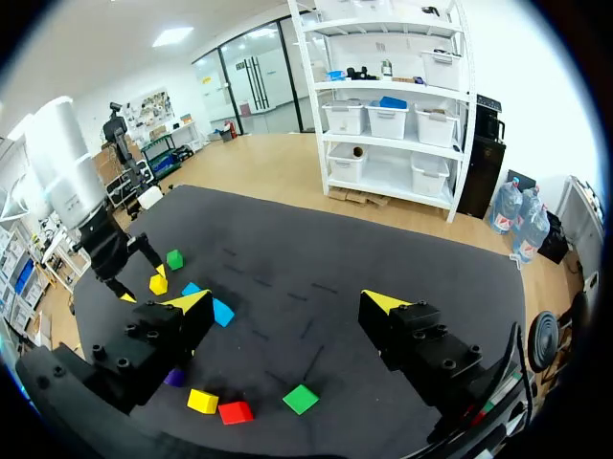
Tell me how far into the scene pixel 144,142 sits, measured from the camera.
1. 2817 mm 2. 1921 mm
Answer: 1. 2817 mm
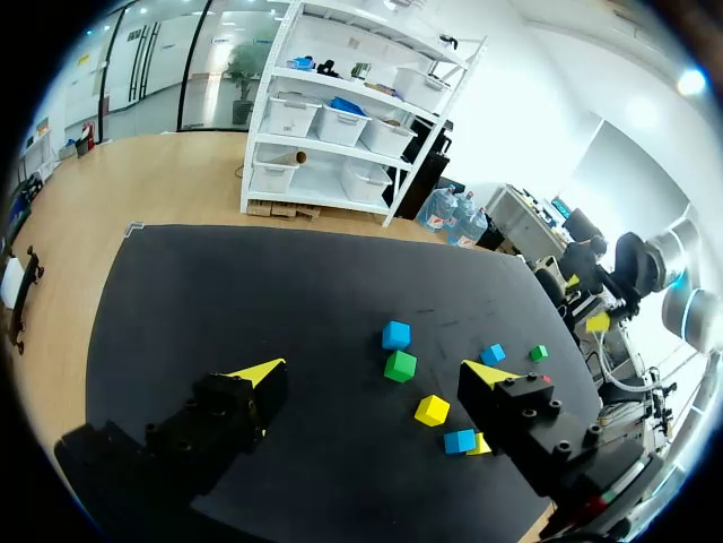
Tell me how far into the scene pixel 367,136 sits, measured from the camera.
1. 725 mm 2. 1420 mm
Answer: 2. 1420 mm
